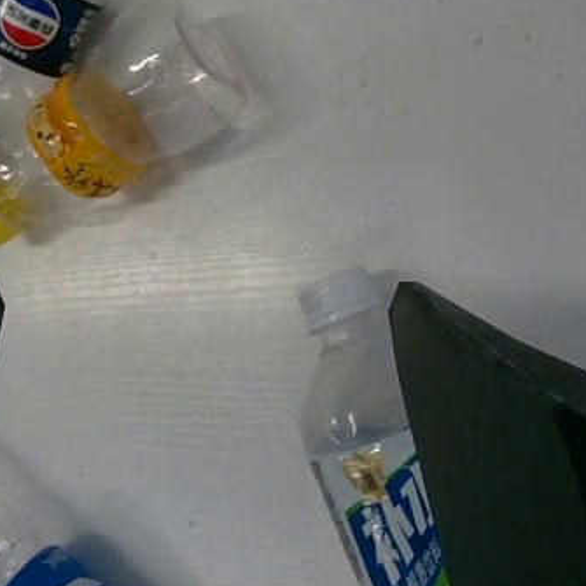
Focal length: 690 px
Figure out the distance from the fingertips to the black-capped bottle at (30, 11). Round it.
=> My estimate: 21 cm.
